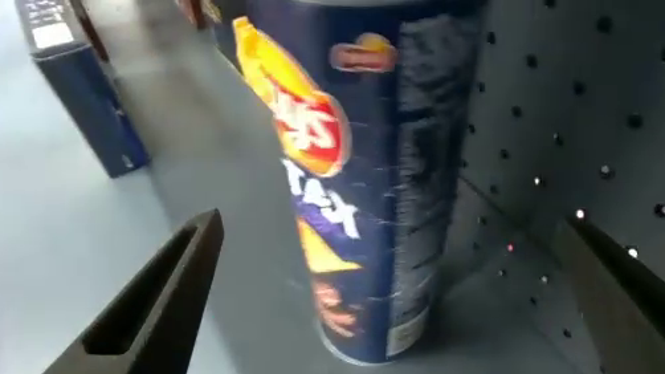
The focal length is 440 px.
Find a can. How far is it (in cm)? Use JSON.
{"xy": [358, 66], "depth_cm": 11.3}
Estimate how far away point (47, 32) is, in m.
0.299
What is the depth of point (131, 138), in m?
0.342
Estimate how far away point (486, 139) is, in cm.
24.4
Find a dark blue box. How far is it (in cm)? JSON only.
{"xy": [66, 47], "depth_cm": 28.3}
